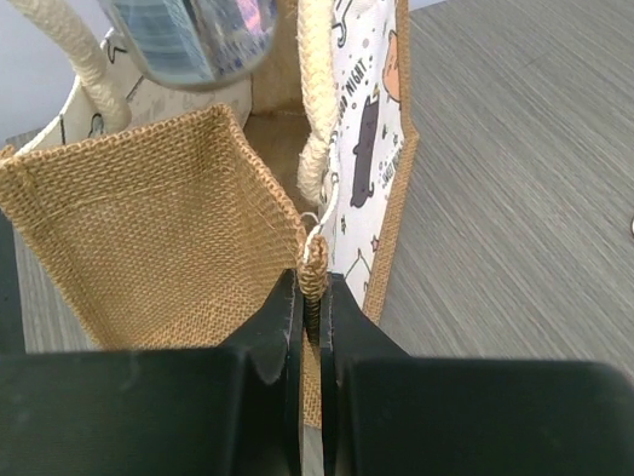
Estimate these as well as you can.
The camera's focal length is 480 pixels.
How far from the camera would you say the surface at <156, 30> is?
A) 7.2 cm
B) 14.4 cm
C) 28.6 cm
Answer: B) 14.4 cm
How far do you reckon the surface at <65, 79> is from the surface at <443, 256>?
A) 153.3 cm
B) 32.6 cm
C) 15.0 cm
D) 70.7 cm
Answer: B) 32.6 cm
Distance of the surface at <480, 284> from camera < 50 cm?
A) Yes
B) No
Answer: A) Yes
